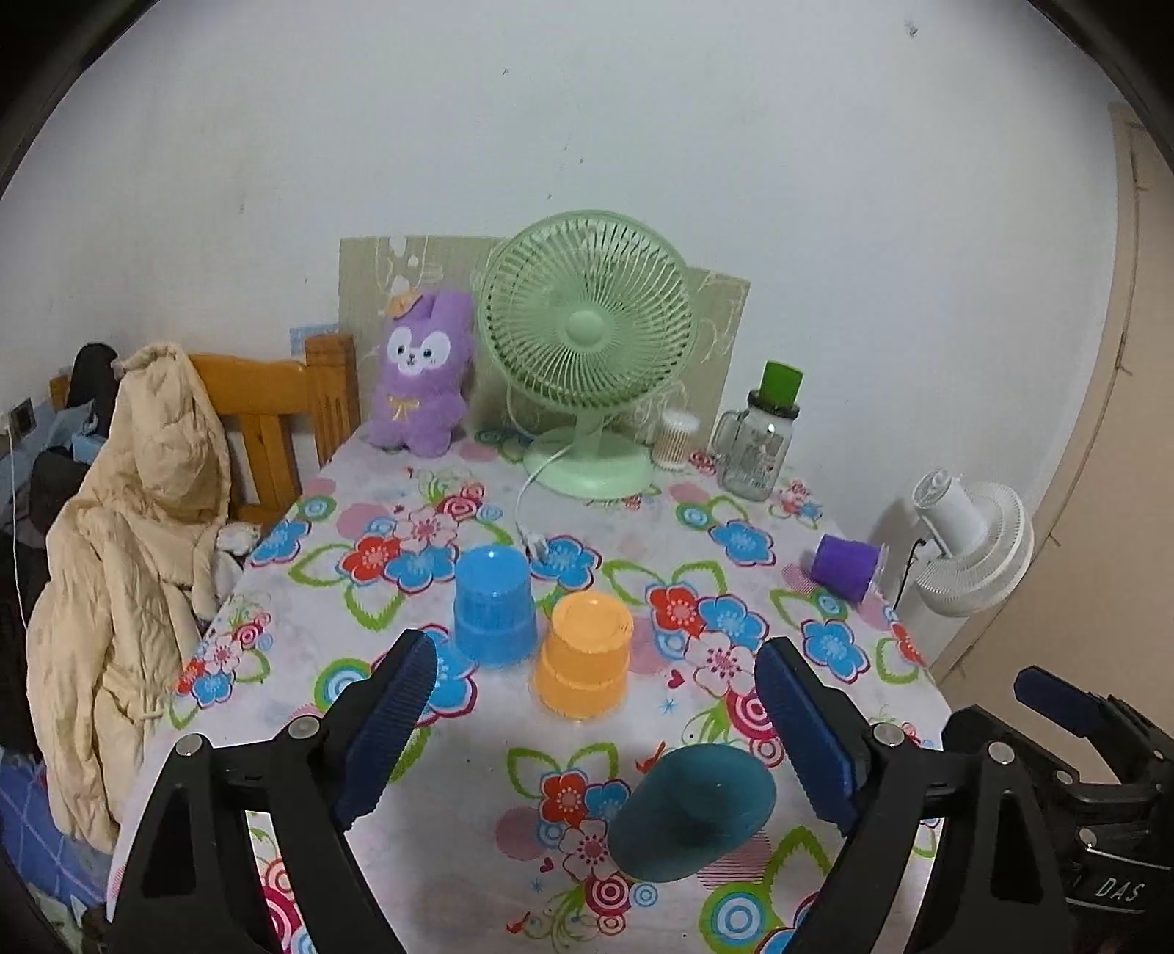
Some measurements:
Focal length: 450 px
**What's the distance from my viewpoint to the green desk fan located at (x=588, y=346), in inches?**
Roughly 16.0 in

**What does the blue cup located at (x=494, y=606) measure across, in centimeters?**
Roughly 5.8 cm

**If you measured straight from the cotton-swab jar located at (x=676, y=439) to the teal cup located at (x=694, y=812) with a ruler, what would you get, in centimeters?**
Roughly 52.4 cm

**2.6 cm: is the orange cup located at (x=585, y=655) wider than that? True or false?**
True

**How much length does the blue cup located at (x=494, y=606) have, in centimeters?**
Roughly 9.3 cm

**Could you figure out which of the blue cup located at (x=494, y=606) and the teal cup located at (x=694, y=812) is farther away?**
The blue cup

